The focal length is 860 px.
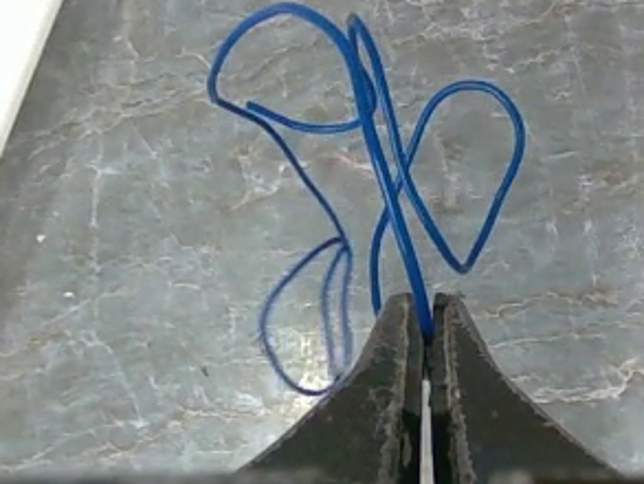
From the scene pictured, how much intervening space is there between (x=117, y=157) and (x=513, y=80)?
15.3 centimetres

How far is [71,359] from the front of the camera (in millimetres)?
335

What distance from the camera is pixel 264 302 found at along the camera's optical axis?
0.31m

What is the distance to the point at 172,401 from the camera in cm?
31.9

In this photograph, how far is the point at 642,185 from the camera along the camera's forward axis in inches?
10.83

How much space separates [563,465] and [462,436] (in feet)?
0.04

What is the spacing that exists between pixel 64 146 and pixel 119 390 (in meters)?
0.10

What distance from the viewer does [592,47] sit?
0.942 ft

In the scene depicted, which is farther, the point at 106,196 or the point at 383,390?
the point at 106,196

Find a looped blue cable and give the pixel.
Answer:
[376, 161]

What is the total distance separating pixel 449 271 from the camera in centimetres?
29.2

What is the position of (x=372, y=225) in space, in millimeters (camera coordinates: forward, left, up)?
(304, -18, 6)

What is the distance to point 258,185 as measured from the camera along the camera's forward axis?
32.0 centimetres

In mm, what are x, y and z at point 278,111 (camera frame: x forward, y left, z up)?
(322, 16, 48)

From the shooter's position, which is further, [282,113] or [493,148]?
[282,113]

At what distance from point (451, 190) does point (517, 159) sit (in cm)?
2.5

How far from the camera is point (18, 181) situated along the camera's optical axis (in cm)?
35.3

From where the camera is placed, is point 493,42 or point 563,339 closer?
point 563,339
